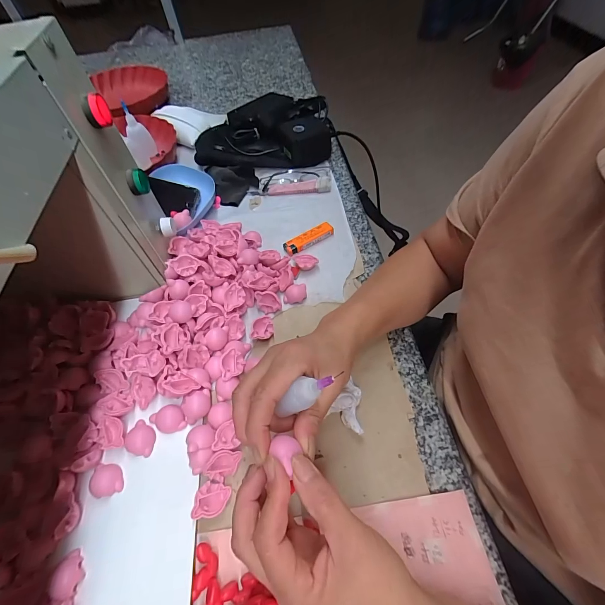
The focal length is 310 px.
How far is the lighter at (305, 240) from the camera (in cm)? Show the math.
Edges: (284, 251), (332, 226)
True size ≈ 8.3 cm
Size in pixels = √((332 − 284)² + (251 − 226)²) = 54 px
Depth = focal length × true size ÷ size in pixels = 310 × 8.3 ÷ 54 = 47.6 cm
